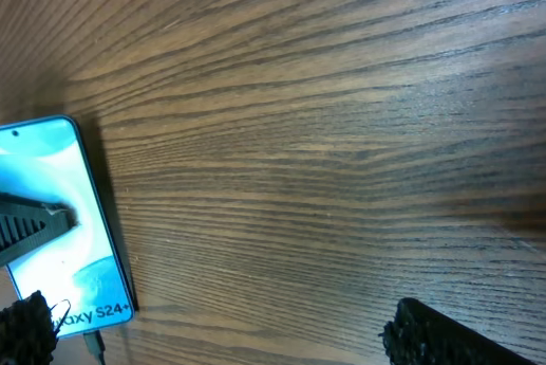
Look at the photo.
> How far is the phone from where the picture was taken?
22.0 cm
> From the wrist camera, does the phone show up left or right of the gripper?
left
